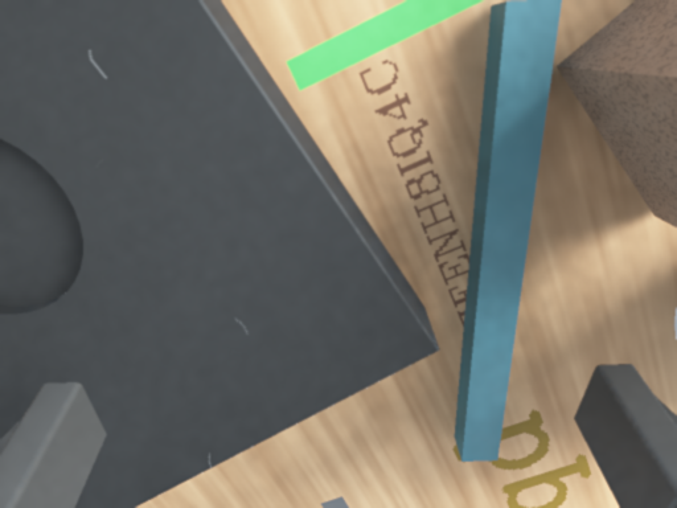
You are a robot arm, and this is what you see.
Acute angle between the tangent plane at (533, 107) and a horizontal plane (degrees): 0
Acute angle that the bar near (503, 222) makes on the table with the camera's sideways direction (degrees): 88
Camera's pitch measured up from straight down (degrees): 24
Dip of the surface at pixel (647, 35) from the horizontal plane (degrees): 90
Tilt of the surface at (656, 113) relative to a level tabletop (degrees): 90
